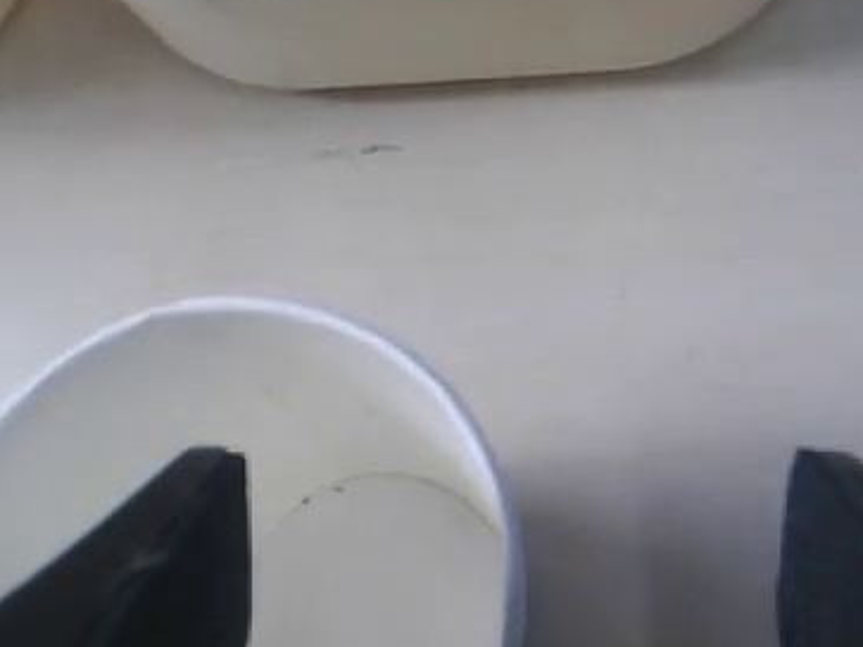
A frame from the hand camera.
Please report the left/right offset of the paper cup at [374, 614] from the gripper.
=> 1in left, approximately.
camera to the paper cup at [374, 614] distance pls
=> It's about 9in away.
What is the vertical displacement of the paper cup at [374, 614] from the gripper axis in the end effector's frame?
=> Target offset 3in down.
